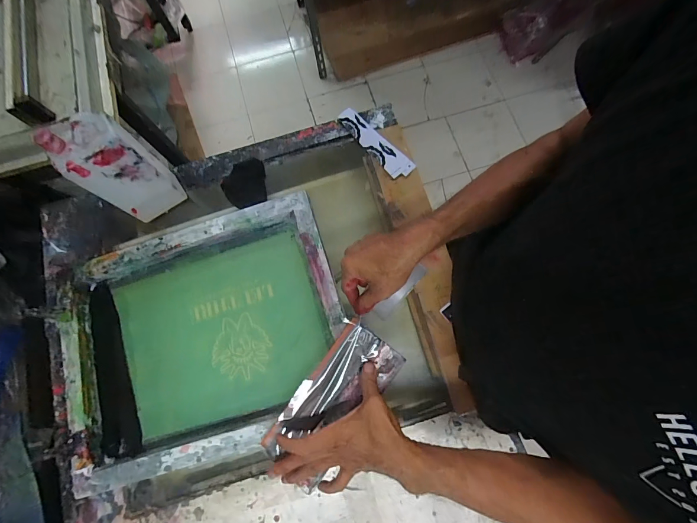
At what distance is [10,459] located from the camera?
677 mm

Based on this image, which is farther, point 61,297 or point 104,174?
point 61,297

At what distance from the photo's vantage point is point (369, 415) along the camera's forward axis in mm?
401

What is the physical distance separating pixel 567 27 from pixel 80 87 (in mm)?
1821

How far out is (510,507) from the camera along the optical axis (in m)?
0.329

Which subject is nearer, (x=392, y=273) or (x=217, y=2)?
(x=392, y=273)

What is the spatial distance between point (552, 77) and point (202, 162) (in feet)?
5.395

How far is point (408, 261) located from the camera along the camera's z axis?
1.267 ft

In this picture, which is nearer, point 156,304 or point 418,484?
point 418,484

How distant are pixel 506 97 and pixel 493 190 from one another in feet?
4.698

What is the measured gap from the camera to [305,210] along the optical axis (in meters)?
0.539

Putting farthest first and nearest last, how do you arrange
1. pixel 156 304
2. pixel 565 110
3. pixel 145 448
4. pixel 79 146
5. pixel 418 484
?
pixel 565 110, pixel 156 304, pixel 145 448, pixel 79 146, pixel 418 484

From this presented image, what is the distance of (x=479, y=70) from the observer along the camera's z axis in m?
1.548

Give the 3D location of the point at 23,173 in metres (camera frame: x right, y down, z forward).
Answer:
(-0.706, -0.191, 0.728)

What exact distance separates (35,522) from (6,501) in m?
0.072

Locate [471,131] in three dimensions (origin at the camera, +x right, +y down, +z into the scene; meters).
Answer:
(0.552, -0.585, 1.499)

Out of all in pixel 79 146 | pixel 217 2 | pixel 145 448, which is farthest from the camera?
pixel 217 2

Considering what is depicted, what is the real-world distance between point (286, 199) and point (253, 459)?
423 millimetres

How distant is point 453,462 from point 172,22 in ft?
5.721

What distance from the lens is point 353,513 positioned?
20.00 inches

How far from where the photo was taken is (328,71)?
1.554 meters

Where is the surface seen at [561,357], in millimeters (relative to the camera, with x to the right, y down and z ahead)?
(312, 140, 489)

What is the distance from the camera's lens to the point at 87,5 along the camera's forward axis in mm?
813
